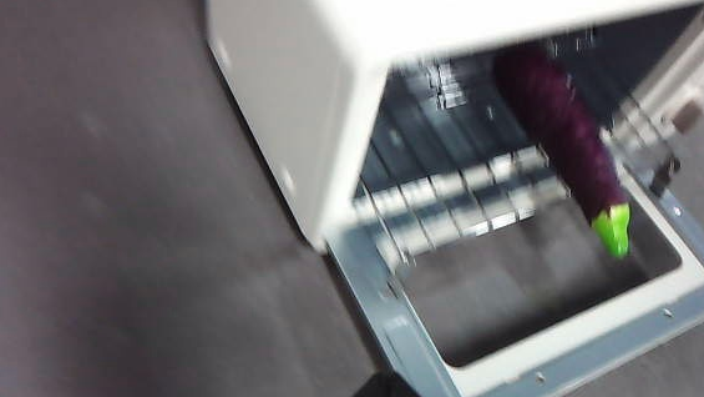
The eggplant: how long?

About 14.8 centimeters

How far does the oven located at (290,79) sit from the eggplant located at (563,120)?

About 18.0 centimeters

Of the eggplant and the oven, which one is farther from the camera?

The eggplant

